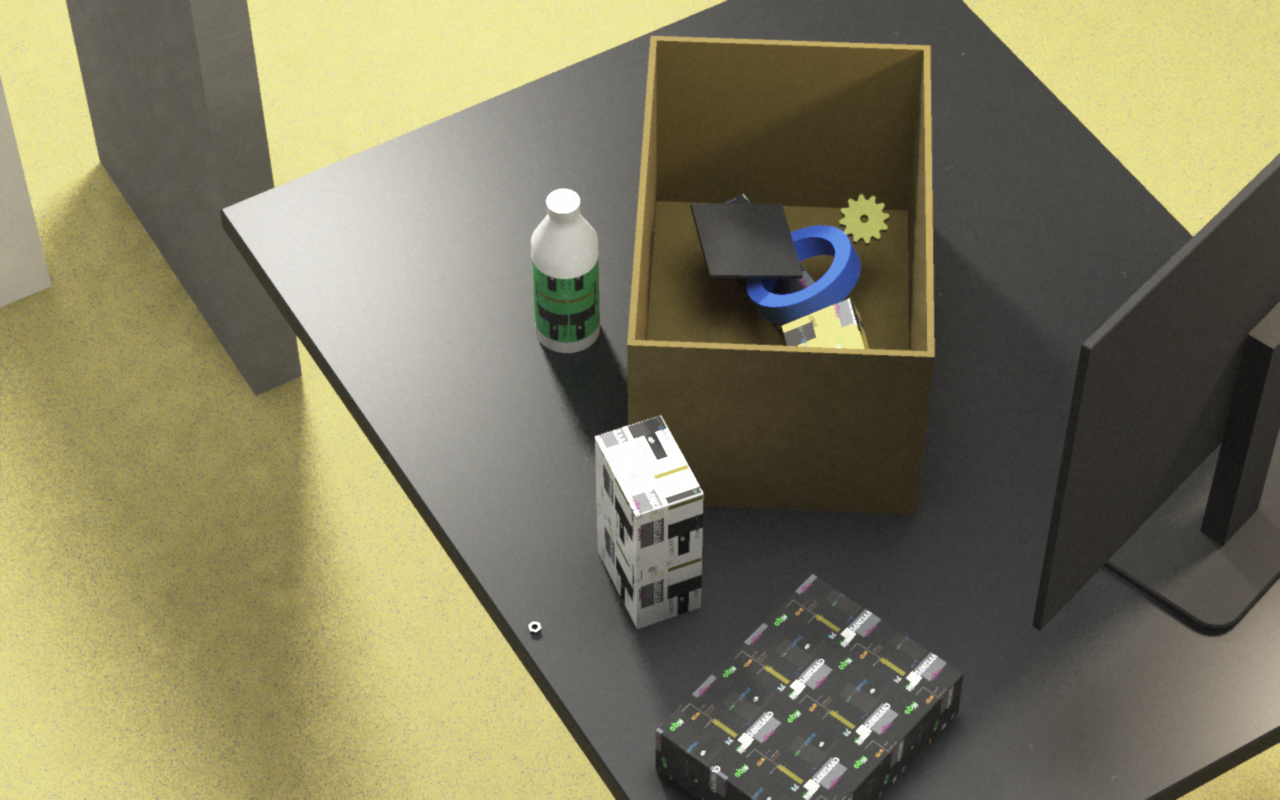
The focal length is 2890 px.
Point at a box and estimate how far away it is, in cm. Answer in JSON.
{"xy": [649, 521], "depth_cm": 241.6}
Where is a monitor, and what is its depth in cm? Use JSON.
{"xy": [1169, 417], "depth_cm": 233.2}
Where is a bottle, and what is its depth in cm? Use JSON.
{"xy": [565, 276], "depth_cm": 264.9}
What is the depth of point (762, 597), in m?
2.551
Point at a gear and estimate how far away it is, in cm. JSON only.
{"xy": [866, 211], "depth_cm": 269.2}
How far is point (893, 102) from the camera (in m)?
2.731
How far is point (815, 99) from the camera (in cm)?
273.4
